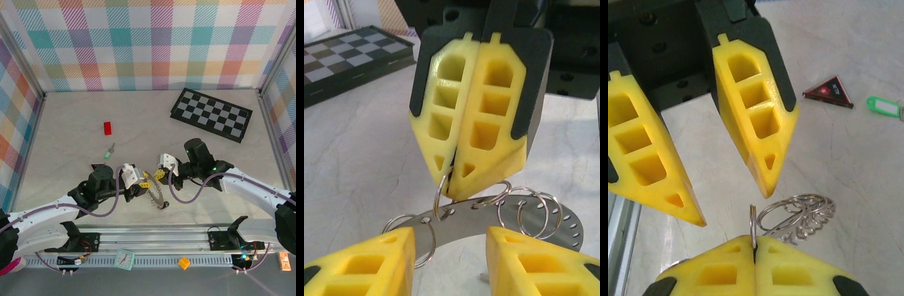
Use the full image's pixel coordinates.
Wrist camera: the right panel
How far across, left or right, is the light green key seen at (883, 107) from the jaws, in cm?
17.0 centimeters right
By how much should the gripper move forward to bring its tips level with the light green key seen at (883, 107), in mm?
about 254 millimeters
